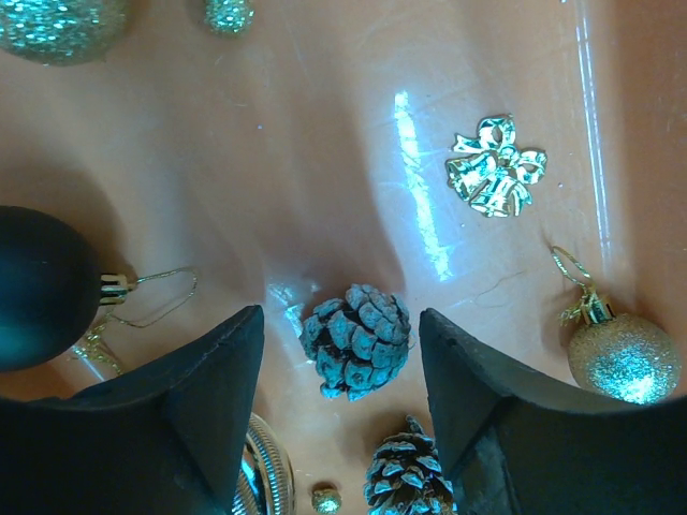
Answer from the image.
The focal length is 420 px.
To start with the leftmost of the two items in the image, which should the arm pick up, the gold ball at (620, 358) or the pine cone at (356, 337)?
the pine cone
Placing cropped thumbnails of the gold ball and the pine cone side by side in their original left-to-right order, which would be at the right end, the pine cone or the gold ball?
the gold ball
